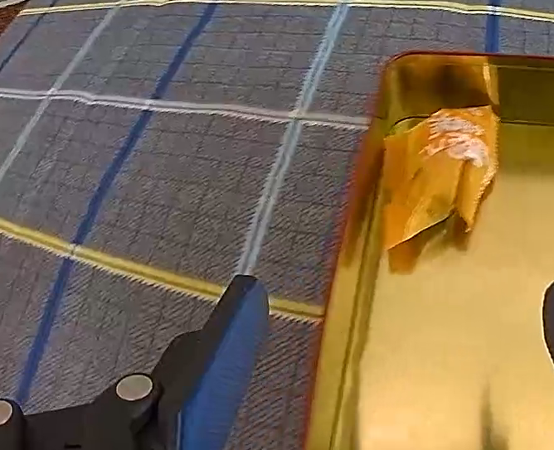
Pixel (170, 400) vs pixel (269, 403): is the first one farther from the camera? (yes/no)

No.

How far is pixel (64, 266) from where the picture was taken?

Roughly 27.2cm.

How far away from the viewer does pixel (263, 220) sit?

Roughly 25.5cm.

